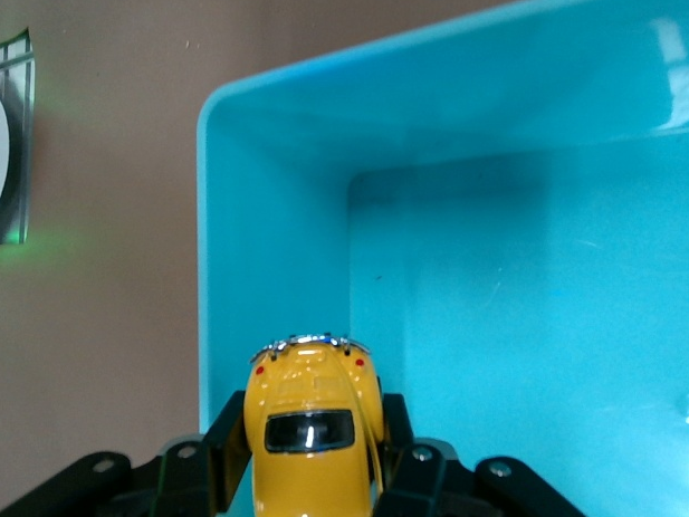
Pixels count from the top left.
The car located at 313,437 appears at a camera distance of 4.9 in.
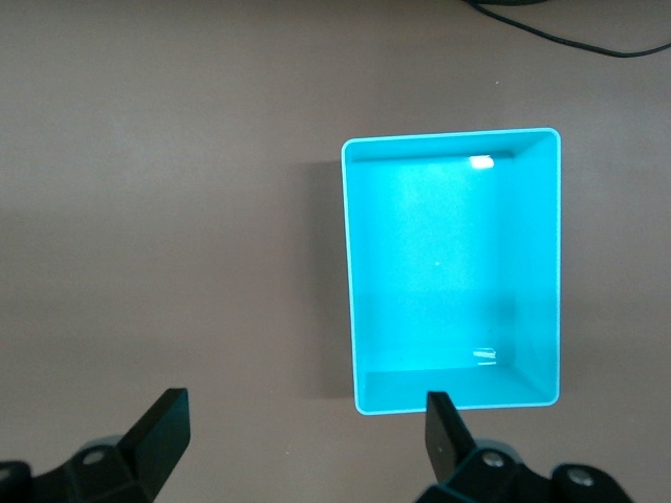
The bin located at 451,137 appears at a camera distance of 16.8 in.
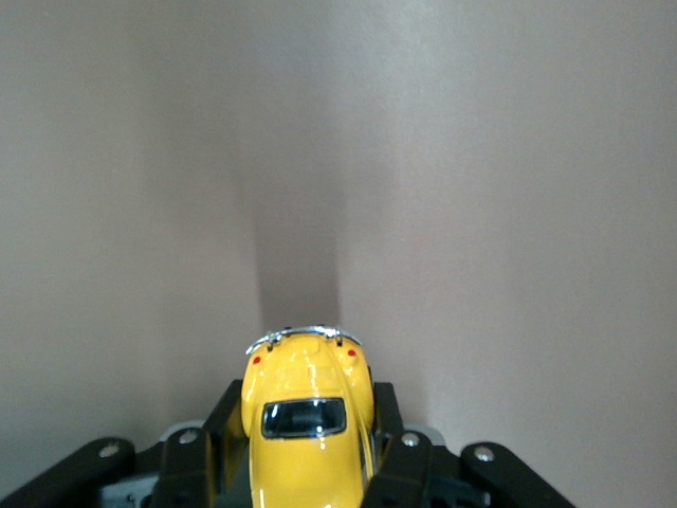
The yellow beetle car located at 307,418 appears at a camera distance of 5.0 in.
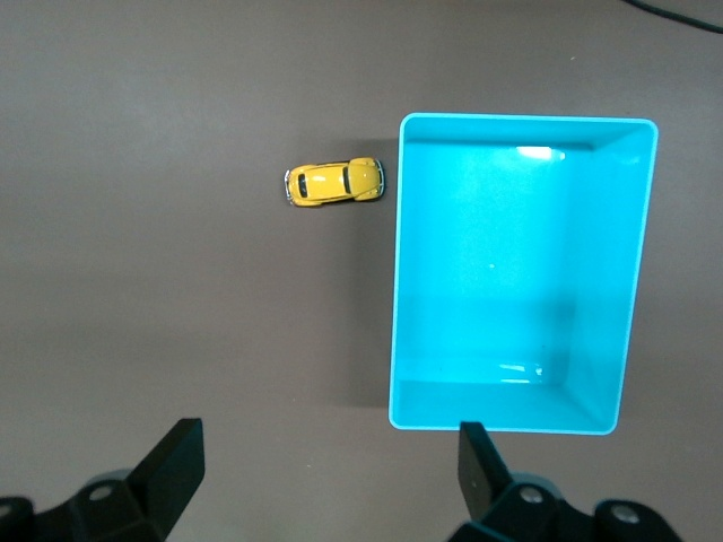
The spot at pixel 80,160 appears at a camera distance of 20.3 in.
